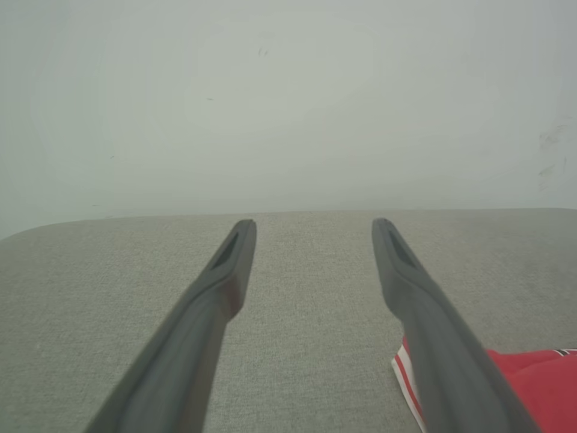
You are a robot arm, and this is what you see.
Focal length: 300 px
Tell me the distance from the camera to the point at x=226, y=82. It's roughly 23.0 inches from the lens.
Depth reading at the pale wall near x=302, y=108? I'd estimate 24.1 inches.
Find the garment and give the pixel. x=561, y=385
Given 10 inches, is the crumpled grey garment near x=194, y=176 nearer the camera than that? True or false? I don't see any crumpled grey garment in this image.
